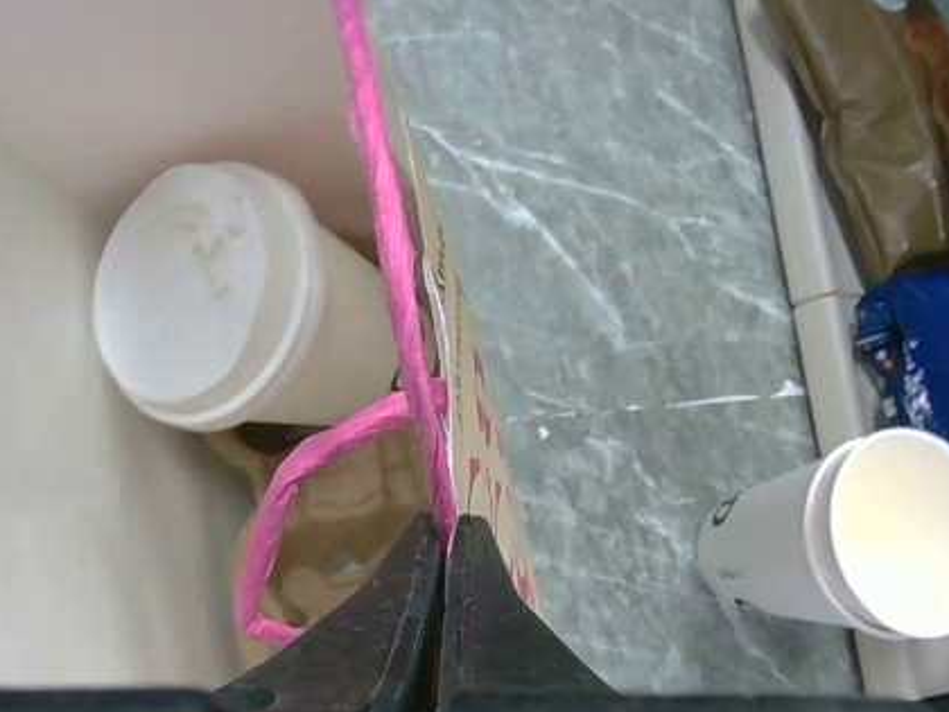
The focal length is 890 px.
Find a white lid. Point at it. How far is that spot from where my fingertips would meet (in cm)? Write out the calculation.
Where the fingertips would meet: pixel (448, 537), depth ≈ 14.9 cm
White lid: pixel (204, 297), depth ≈ 27.3 cm
Ahead = object depth - fingertip depth = 27.3 - 14.9 = 12.4 cm
Right of the fingertips ≈ -8.0 cm
Down from the fingertips ≈ -5.8 cm
Total distance = sqrt(ahead^2 + right^2 + down^2) = sqrt(12.4^2 + (-8.0)^2 + (-5.8)^2) = 15.9 cm
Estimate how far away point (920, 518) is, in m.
0.377
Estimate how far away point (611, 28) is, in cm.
53.6
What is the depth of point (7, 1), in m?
0.219
